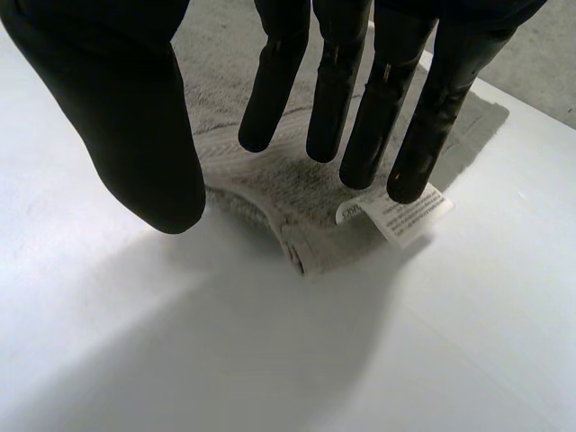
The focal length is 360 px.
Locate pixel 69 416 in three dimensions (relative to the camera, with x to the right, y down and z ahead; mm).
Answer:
(-57, 54, 93)

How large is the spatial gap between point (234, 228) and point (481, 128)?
0.303 meters

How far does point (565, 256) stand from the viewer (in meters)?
0.217

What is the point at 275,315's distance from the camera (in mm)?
126

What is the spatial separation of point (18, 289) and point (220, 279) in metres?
0.063

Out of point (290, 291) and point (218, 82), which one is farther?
point (218, 82)

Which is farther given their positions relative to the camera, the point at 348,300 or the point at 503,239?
the point at 503,239

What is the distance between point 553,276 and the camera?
19.6 centimetres

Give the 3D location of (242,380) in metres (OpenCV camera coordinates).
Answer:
(-0.013, 0.052, 0.110)

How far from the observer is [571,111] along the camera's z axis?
0.511 m

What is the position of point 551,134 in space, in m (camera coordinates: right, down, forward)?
(0.327, -0.097, 0.431)

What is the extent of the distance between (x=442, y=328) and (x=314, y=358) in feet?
0.199

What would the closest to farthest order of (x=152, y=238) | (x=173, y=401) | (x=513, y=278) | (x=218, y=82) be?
(x=173, y=401), (x=152, y=238), (x=513, y=278), (x=218, y=82)

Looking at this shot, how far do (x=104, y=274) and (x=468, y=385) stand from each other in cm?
13.8

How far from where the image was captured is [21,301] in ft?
0.352

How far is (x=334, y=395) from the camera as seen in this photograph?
0.378 ft

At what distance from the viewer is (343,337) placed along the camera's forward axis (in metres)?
0.129

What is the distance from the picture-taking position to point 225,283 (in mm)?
129

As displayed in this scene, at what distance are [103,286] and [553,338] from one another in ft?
0.629

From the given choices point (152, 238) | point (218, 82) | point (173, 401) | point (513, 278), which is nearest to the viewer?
point (173, 401)

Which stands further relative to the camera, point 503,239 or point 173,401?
point 503,239

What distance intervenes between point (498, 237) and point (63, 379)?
0.219 meters

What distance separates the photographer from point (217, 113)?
0.212m
